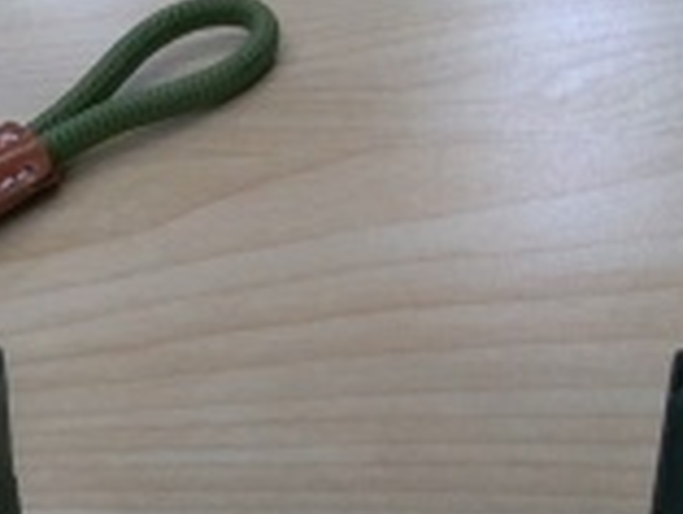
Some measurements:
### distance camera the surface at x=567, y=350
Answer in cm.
15.2cm

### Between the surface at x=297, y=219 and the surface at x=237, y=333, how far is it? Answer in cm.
3.0cm

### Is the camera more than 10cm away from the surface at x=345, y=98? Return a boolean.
true

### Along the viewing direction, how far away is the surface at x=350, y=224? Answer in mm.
181mm

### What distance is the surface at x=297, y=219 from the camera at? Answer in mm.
184mm

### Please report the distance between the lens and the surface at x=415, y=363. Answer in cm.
15.4cm

